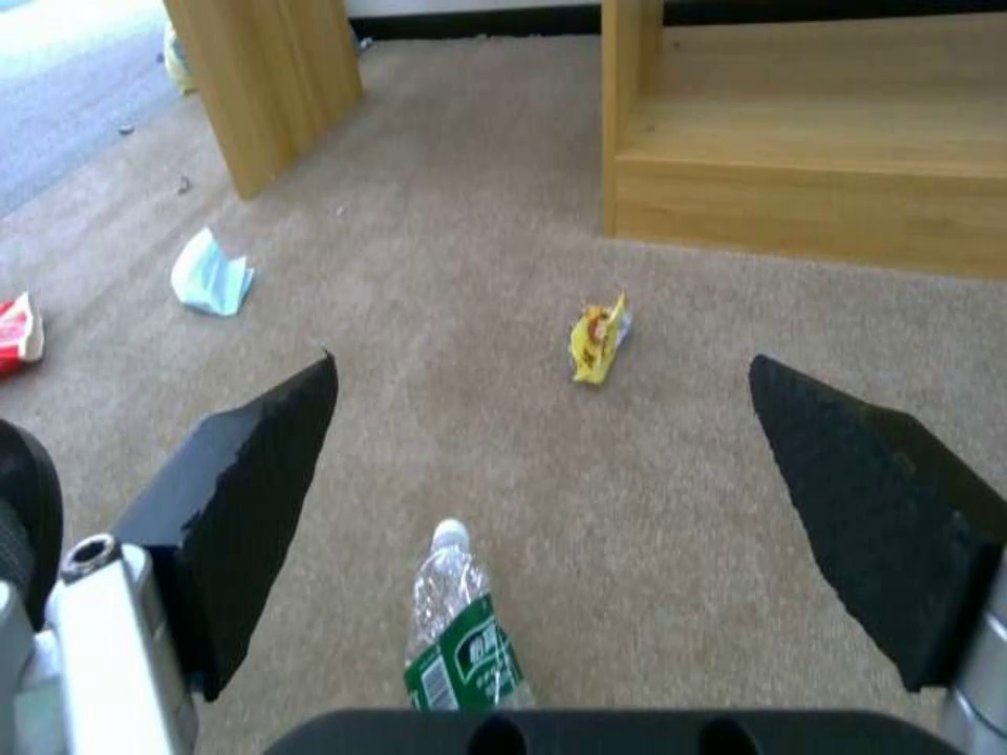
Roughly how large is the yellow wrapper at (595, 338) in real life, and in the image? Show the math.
Actual size: about 8.9 cm
Endpoints: (575, 381), (612, 304)
Size in the image = sqrt((612 - 575)^2 + (381 - 304)^2) = 85 px
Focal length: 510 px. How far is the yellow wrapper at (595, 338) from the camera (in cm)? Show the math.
Distance = focal length * actual size / size in the image = 510 * 8.9 / 85 = 53.4 cm
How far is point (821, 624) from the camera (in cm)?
37.2
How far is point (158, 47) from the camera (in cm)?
176.7
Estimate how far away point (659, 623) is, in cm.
39.1
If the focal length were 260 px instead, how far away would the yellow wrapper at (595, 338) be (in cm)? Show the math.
Distance = focal length * actual size / size in the image = 260 * 8.9 / 85 = 27.2 cm
